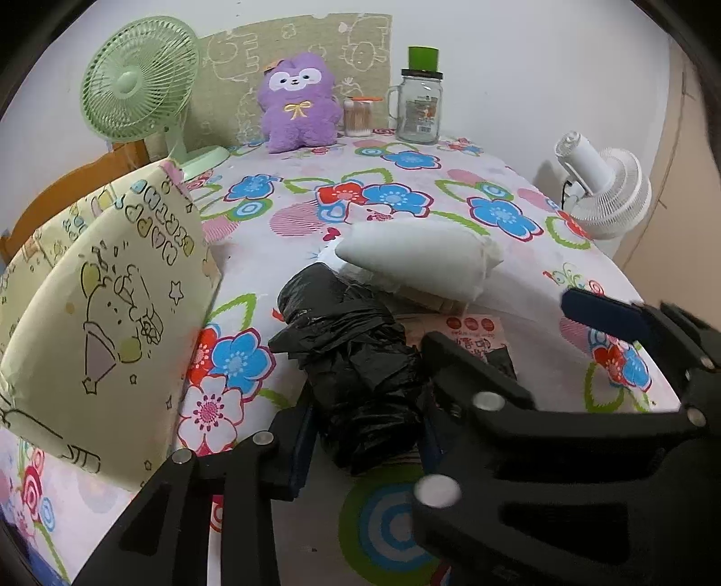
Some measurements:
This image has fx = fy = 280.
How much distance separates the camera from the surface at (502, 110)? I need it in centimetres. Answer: 46.8 centimetres.
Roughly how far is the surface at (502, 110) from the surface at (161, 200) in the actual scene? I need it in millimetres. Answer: 716 millimetres.
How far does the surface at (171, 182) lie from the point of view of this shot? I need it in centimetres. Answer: 10.9 centimetres.
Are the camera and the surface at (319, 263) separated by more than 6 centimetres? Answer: Yes.
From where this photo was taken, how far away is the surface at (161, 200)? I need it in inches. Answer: 4.1 inches.
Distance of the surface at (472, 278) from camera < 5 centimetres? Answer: No.
